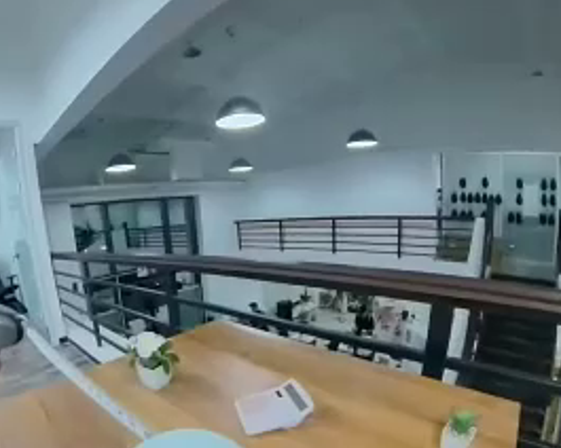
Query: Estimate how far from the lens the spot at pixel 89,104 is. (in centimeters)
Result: around 208.9 centimeters
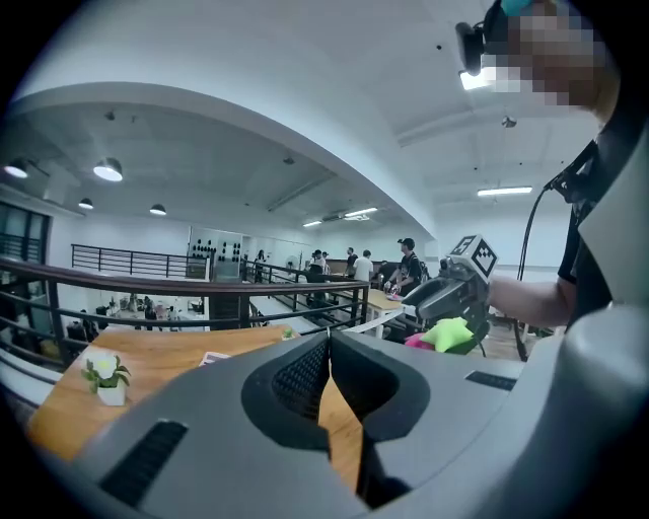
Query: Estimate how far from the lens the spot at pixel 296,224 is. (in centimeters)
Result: around 601.1 centimeters
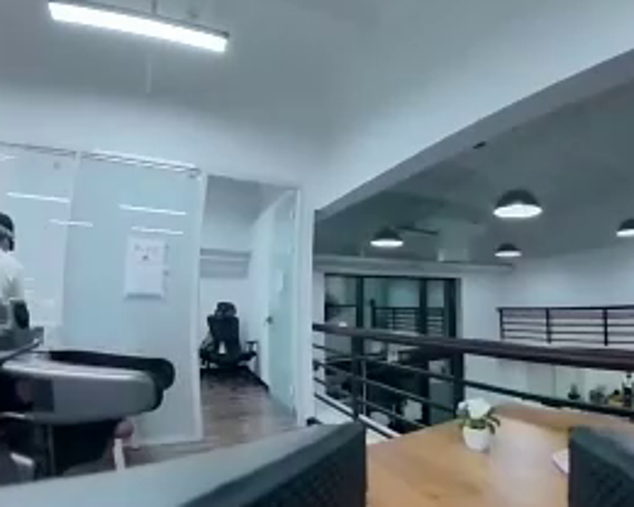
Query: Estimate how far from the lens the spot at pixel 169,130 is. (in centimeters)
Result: around 348.7 centimeters
